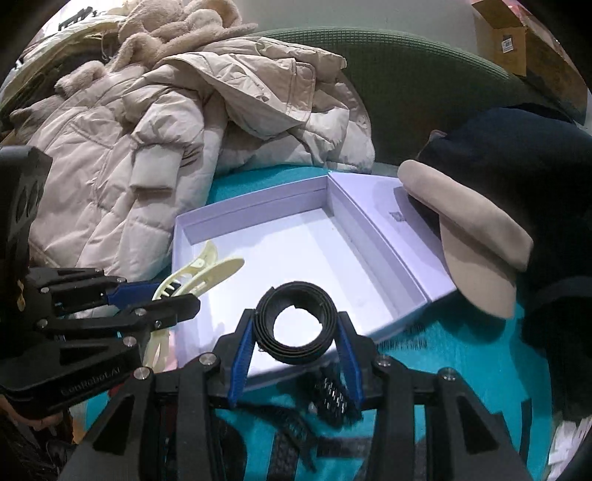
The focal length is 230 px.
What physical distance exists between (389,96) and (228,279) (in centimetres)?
47.5

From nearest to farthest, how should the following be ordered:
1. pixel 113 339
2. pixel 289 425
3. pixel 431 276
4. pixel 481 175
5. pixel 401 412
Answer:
pixel 401 412, pixel 113 339, pixel 289 425, pixel 431 276, pixel 481 175

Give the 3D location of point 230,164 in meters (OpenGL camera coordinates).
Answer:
(-0.106, 0.153, -0.349)

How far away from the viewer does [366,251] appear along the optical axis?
269mm

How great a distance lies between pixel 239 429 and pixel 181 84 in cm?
47.3

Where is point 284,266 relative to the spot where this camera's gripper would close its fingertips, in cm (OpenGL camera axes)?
(-1.3, 2.4, -15.6)

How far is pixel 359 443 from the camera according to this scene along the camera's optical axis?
148 mm

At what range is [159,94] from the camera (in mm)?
250

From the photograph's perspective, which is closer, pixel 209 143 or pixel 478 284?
pixel 478 284

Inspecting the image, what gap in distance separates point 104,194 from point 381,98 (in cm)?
54.7

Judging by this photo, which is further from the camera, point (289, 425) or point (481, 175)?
point (481, 175)

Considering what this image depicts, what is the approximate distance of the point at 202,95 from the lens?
0.288 meters

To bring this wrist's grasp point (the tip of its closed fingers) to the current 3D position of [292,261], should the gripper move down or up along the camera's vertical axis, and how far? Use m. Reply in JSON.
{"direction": "up", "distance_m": 0.030}

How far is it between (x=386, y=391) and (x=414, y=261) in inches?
6.95

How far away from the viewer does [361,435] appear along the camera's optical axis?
0.504ft

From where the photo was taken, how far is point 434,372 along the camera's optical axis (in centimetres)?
18.1

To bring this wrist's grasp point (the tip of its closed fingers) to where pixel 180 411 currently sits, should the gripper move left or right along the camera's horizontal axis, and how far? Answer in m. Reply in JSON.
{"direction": "left", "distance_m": 0.035}

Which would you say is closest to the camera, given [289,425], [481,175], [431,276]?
[289,425]

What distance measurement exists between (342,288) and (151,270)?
247 millimetres

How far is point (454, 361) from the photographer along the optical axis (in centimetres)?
18.4

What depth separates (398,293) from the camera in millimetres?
220

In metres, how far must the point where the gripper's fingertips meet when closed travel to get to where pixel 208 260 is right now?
0.081

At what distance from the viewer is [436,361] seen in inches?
7.45

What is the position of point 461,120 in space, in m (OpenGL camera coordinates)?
(0.357, 0.290, -0.320)

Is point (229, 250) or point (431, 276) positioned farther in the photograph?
point (229, 250)

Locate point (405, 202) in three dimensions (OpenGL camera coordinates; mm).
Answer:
(160, 77, -291)

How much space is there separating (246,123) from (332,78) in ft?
0.779
